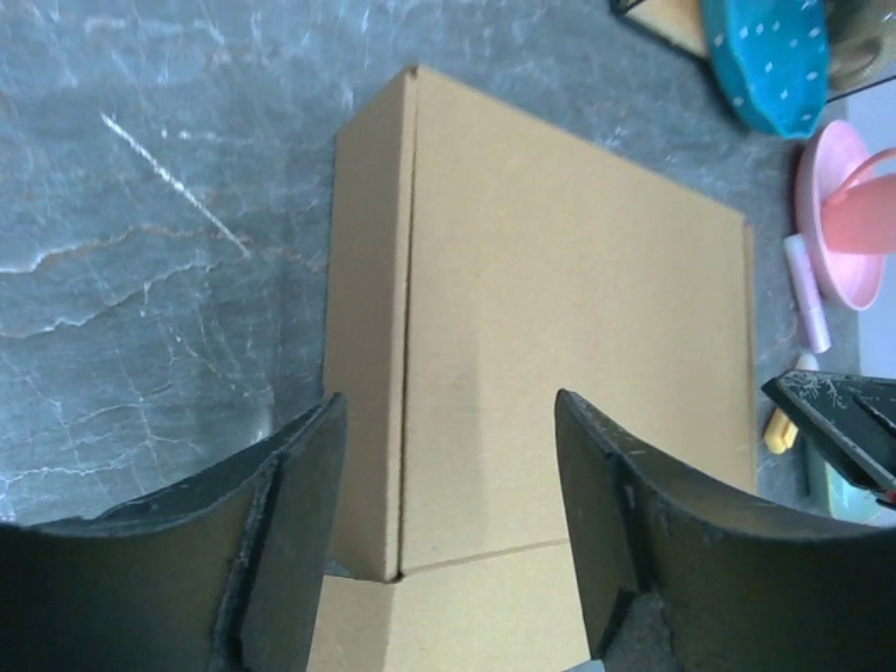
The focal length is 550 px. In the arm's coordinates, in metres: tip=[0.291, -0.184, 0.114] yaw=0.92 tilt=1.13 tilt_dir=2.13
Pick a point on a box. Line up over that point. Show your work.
Box: at (514, 265)
Spot straight below the gripper: (304, 408)
Gap right in the image ≈ 0.060 m
Gap up in the image ≈ 0.056 m
Image right, in the arm's axes = (cos(yaw), sin(yaw)) = (cos(0.92), sin(0.92)) = (0.606, 0.796)
Image up, in the arm's axes = (-sin(yaw), cos(yaw)) = (-0.796, 0.606)
Move = gap right × image right + gap up × image up = 0.060 × (0.606, 0.796) + 0.056 × (-0.796, 0.606) = (-0.008, 0.082) m
Goal = tip + move = (0.291, -0.184) + (-0.008, 0.082) = (0.283, -0.102) m
Distance to move = √((-0.008)² + 0.082²) = 0.082 m
Already lined up (within 0.02 m)? 0.082 ≥ 0.02, so no
